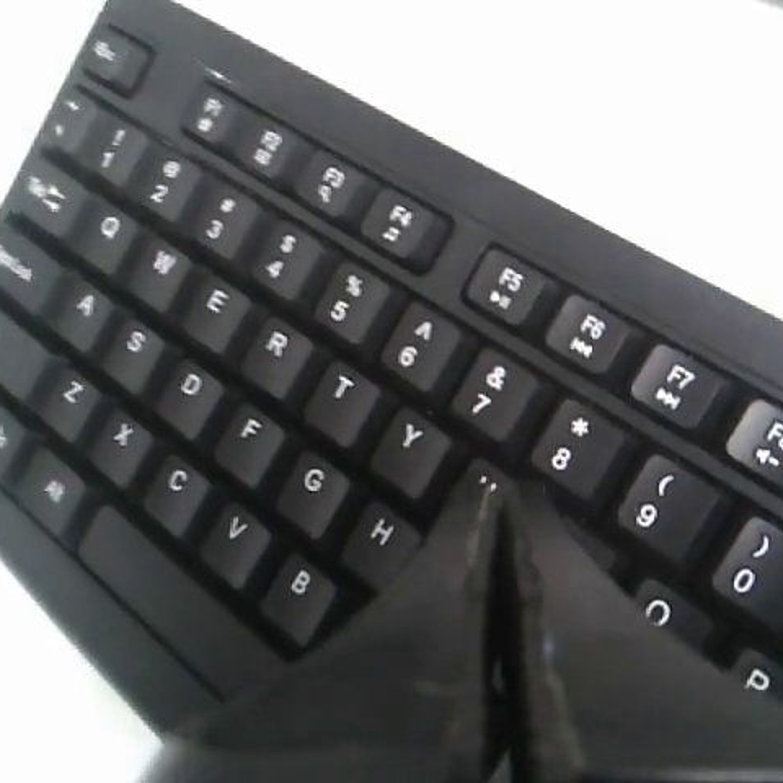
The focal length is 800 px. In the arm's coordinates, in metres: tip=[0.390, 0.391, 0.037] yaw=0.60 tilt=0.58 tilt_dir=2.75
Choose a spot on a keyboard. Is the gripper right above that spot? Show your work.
Keyboard: at (268, 318)
Spot straight below the gripper: (551, 560)
Offset right in the picture ≈ -0.066 m
Offset up in the picture ≈ 0.049 m
Picture right, in the arm's axes = (cos(yaw), sin(yaw)) = (cos(0.60), sin(0.60)) = (0.825, 0.565)
Picture up, in the arm's axes = (-sin(yaw), cos(yaw)) = (-0.565, 0.825)
Move = offset right × picture right + offset up × picture up = -0.066 × (0.825, 0.565) + 0.049 × (-0.565, 0.825) = (-0.082, 0.003) m
Target = tip + move = (0.390, 0.391) + (-0.082, 0.003) = (0.308, 0.394) m
Length of the move = √((-0.082)² + 0.003²) = 0.082 m
Lined up (within 0.02 m)? 0.082 ≥ 0.02, so no
